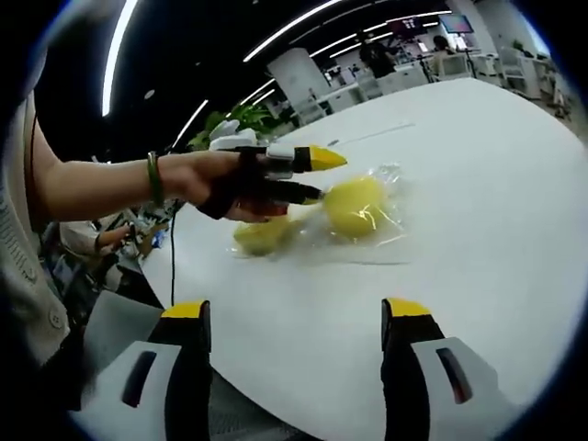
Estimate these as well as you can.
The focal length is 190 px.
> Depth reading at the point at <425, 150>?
27.3 centimetres, roughly.
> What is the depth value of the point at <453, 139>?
Its depth is about 24.5 centimetres.
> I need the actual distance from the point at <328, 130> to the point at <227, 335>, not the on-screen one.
Estimated: 76.6 centimetres.
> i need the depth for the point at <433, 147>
Looks like 26.5 centimetres.
